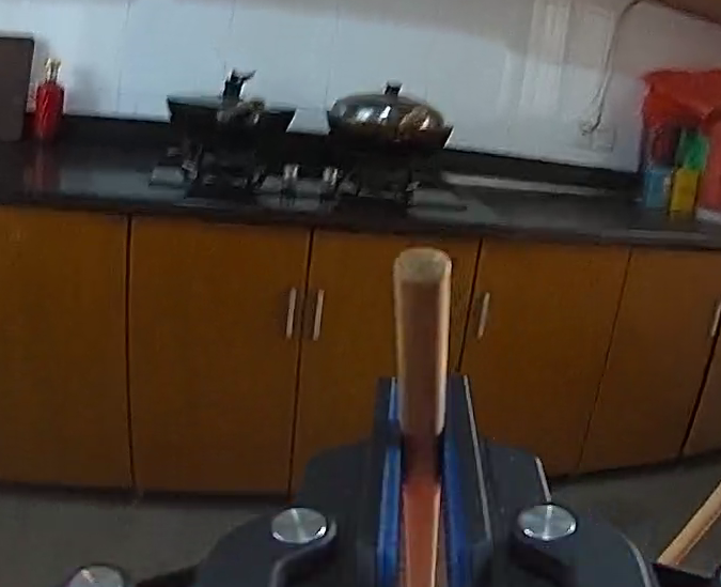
Between the point at <142, 305> and the point at <685, 306>, the one closer to the camera is the point at <142, 305>.
The point at <685, 306> lies at a distance from the point at <712, 134> of about 0.57 m.
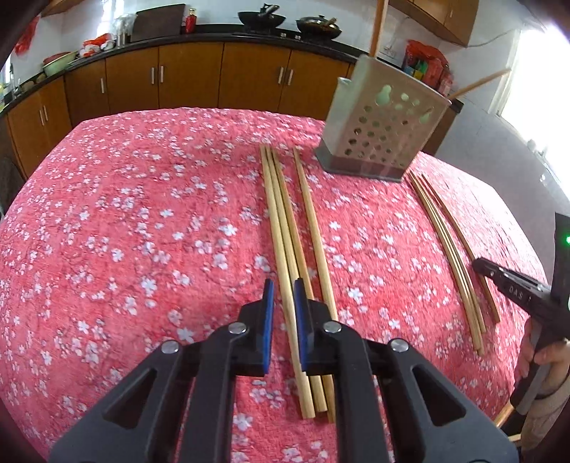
Between the point at <387, 200> and the point at <205, 253>, the one closer to the camera is the point at <205, 253>.
The point at <293, 83> lies at a distance from the point at <224, 173> of about 1.20 m.
